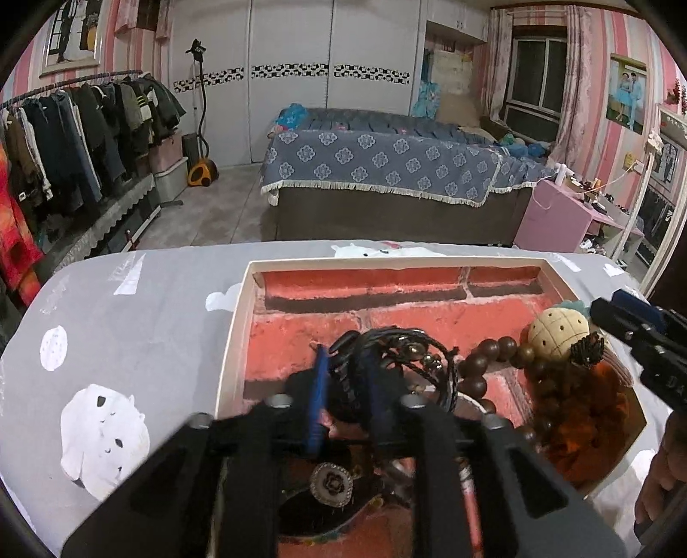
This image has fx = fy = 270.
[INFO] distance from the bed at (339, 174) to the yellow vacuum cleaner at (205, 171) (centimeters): 193.9
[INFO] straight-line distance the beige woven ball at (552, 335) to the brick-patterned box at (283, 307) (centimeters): 22.8
